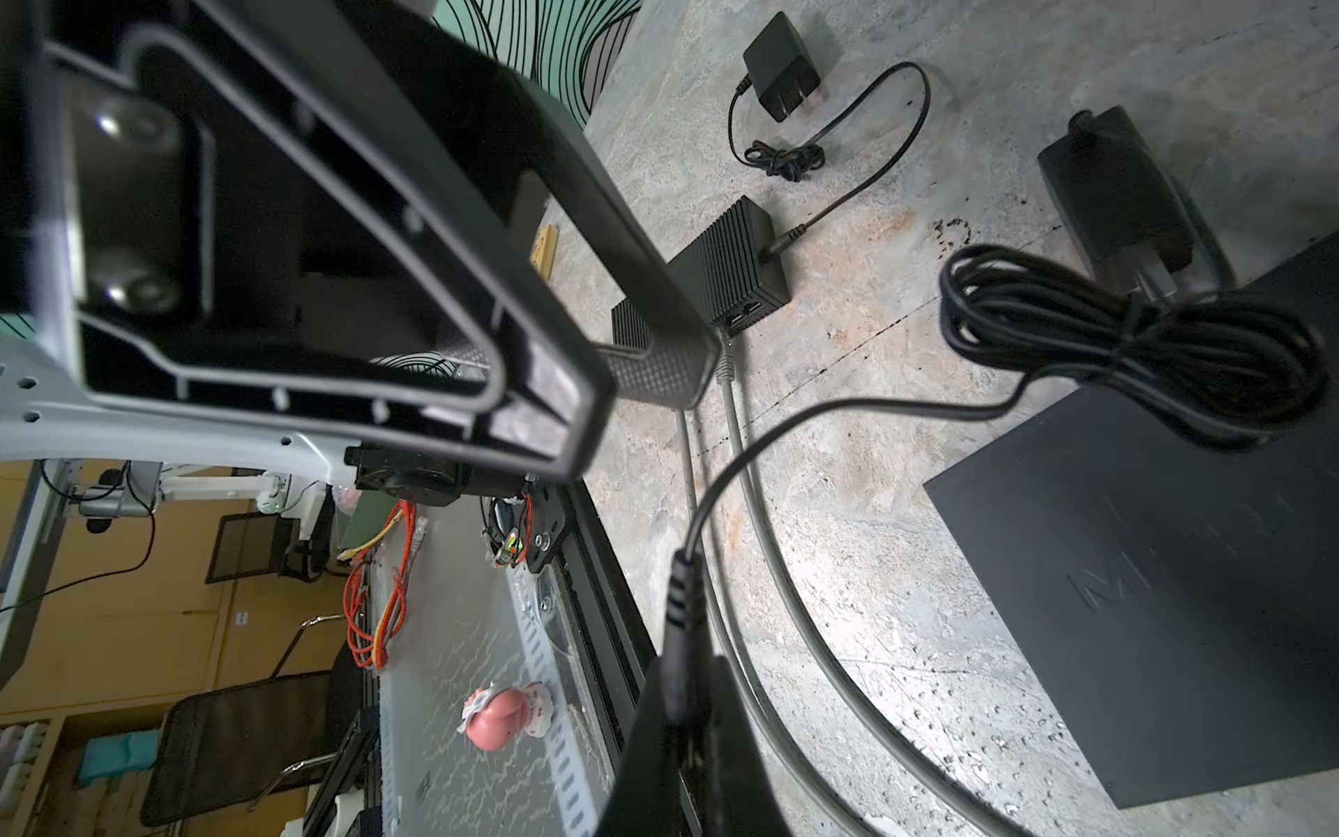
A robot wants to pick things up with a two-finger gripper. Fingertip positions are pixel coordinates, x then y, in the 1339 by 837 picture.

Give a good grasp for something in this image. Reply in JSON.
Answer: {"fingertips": [[789, 196], [815, 124]]}

